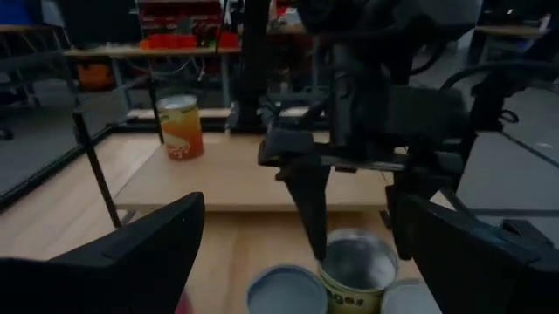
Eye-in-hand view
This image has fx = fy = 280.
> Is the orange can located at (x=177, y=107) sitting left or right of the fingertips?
left
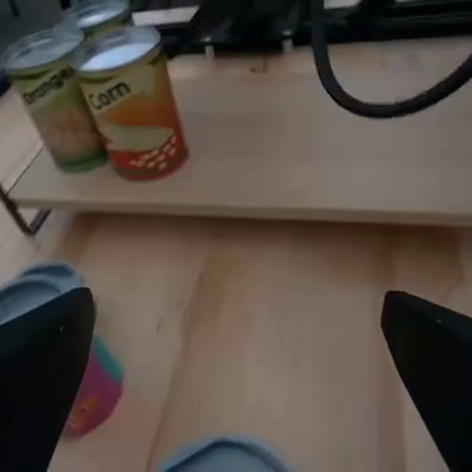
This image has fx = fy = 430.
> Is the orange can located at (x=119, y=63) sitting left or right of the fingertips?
left
